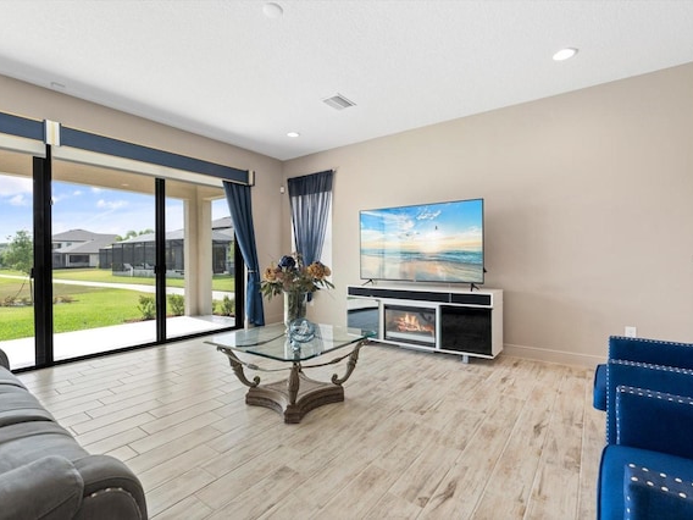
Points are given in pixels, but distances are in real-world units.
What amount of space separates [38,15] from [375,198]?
351 cm

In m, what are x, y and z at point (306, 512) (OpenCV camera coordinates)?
(-0.17, 1.08, 1.48)

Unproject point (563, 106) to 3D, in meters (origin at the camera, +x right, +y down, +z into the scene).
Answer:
(2.15, -1.52, 3.39)

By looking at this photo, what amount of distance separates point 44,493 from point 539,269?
152 inches

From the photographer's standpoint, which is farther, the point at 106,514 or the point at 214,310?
the point at 214,310

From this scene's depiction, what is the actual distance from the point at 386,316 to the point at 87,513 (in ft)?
11.3

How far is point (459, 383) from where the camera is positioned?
2.95 metres

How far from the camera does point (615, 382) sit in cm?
154

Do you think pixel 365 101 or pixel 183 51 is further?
pixel 365 101

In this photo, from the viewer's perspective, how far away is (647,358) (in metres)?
1.87

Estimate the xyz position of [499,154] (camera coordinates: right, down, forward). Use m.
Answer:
(1.67, -1.15, 3.73)

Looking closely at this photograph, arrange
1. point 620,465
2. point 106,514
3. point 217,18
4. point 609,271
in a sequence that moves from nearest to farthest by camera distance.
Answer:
point 106,514, point 620,465, point 217,18, point 609,271

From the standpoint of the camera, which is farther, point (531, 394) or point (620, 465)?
point (531, 394)

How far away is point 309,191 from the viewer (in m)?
5.29

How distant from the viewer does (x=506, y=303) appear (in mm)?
3715

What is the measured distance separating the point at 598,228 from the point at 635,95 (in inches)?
47.6

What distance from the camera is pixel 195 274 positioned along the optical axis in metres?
4.76

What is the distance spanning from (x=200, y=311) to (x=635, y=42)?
5350 millimetres

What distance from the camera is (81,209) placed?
147 inches

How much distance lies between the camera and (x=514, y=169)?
3654 mm

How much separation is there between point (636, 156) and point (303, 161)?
412 cm

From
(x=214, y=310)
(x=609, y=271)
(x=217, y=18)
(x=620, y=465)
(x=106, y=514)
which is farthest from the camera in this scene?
(x=214, y=310)

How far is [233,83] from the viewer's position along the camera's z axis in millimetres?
3184
